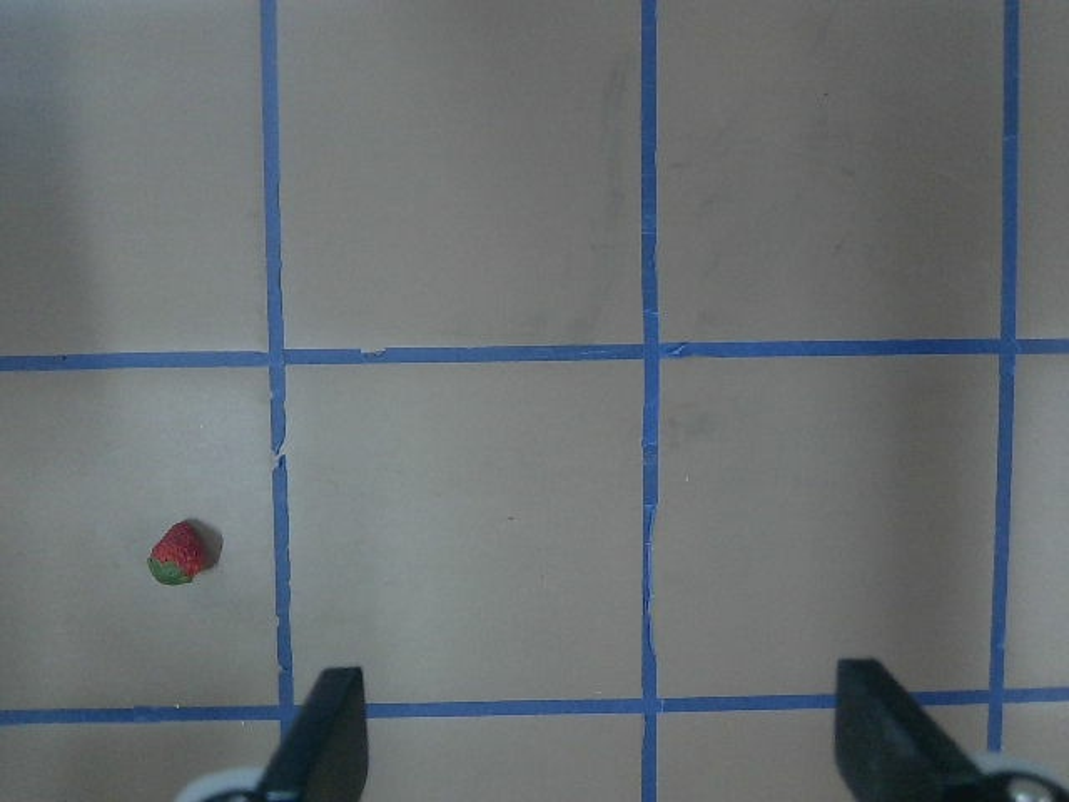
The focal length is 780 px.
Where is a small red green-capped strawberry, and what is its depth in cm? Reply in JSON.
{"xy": [179, 555], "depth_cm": 48.7}
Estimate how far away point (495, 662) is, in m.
0.520
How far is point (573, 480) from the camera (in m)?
0.513
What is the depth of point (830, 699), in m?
0.527
